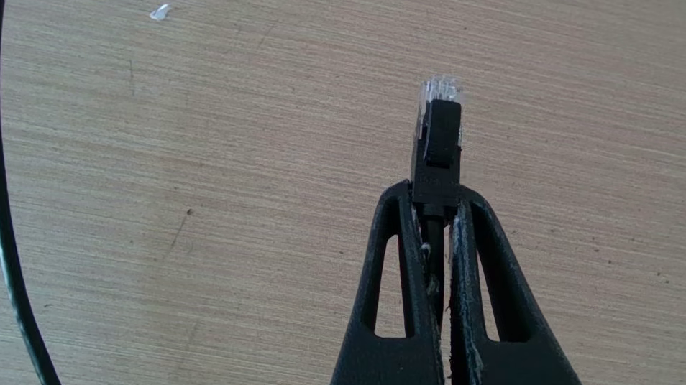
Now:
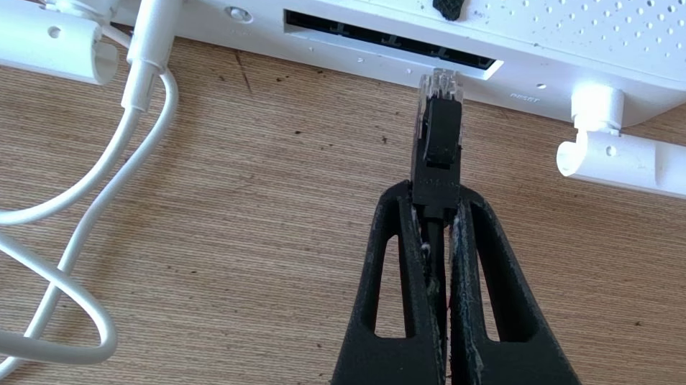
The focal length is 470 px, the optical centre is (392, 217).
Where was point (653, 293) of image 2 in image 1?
out of view
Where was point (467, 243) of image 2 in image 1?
on the gripper
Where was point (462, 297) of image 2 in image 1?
on the gripper
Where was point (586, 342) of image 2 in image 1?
out of view
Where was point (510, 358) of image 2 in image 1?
on the gripper
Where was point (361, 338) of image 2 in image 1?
on the gripper
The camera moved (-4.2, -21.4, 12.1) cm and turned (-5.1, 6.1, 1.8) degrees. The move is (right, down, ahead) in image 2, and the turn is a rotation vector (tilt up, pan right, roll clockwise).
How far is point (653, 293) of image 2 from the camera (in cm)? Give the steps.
In image 1: out of view, so can't triangulate
Depth: about 17.6 cm
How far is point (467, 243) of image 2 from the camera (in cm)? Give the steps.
In image 1: it moves with the camera, so can't triangulate
Depth: about 10.7 cm
